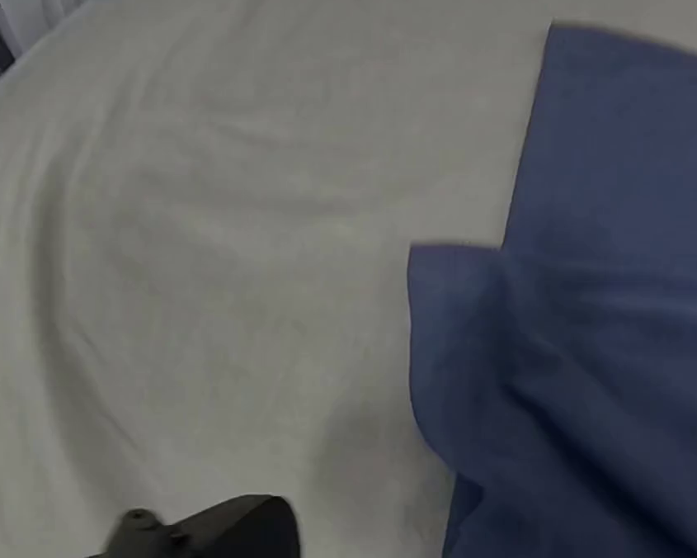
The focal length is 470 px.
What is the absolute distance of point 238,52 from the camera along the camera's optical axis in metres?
0.348

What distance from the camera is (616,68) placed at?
242 mm

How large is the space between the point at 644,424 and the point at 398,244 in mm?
124

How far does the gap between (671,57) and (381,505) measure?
1.054ft

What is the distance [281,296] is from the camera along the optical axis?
204 millimetres

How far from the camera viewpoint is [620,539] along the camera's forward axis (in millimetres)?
116

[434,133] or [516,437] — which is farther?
[434,133]

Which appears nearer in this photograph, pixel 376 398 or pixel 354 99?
pixel 376 398

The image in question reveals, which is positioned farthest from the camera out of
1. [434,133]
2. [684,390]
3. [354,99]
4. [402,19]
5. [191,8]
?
[191,8]

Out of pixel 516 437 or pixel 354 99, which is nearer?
pixel 516 437

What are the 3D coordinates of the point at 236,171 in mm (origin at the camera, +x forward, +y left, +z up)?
(260, 65, 58)

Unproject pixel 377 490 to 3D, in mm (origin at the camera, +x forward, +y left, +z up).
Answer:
(150, -6, -71)

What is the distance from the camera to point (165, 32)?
0.426 metres

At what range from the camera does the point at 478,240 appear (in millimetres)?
194

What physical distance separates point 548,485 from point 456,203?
0.129 meters

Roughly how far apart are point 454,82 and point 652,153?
0.125 m

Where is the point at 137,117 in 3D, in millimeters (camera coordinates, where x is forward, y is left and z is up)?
(331, 167, 116)

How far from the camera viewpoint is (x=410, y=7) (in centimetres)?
33.8

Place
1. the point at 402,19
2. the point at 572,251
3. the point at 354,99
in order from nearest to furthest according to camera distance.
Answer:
1. the point at 572,251
2. the point at 354,99
3. the point at 402,19

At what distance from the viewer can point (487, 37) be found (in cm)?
28.9

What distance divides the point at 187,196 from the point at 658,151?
255 millimetres

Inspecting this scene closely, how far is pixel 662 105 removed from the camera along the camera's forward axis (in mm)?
215

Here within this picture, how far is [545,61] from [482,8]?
0.099 m
